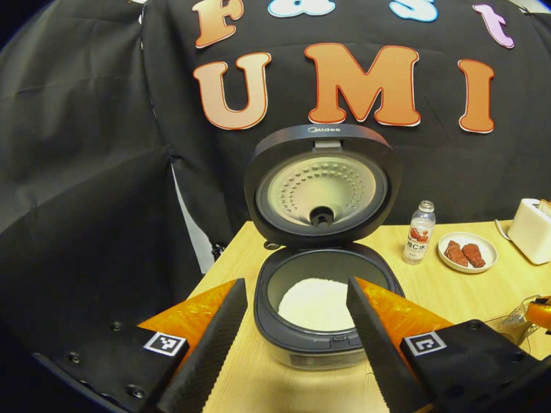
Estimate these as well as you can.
Operator: Can you tell how far the spot at pixel (318,321) is from the camera (inches)? Answer in JSON.
Robot: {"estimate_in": 13.9}
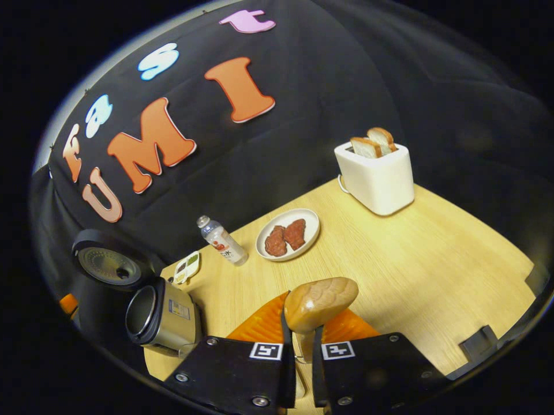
Operator: Can you tell how far the spot at pixel (396,245) is from the camera (inches)? Answer in JSON.
Robot: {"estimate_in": 12.1}
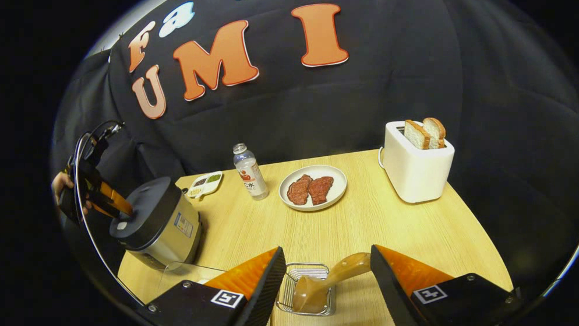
Operator: Can you tell how far the spot at pixel (249,123) is from the camera (inches)? Answer in JSON.
Robot: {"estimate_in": 27.8}
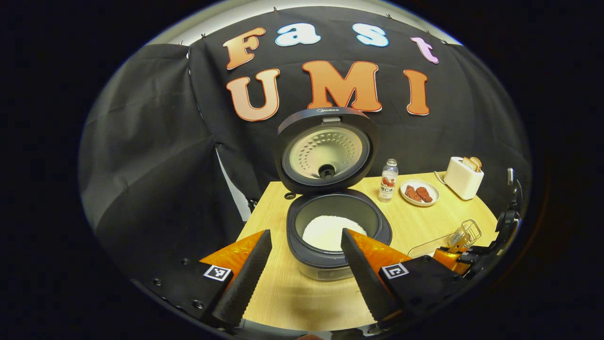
Operator: Can you tell how far the spot at pixel (404,197) is from the camera (inches)? Answer in JSON.
Robot: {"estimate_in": 20.6}
